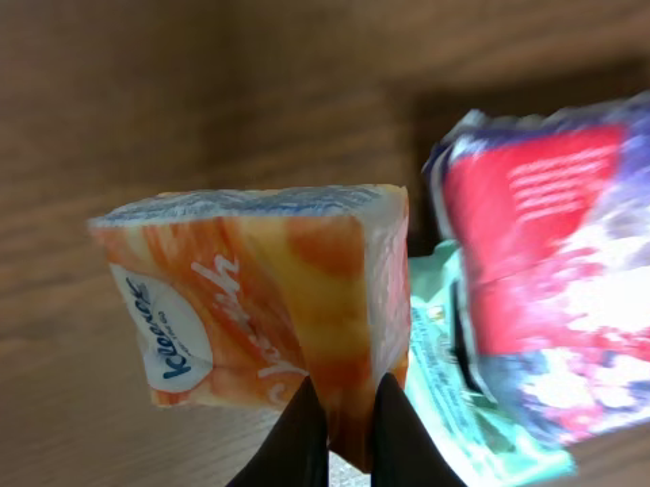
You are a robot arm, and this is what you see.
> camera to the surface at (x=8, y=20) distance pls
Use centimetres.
About 18.8 cm
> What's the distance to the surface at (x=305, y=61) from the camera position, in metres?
About 0.199 m
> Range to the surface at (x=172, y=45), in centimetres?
About 19.4 cm
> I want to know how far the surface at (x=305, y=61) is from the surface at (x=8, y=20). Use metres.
About 0.124 m
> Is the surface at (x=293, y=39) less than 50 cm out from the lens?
Yes
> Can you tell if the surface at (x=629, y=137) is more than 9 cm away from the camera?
Yes
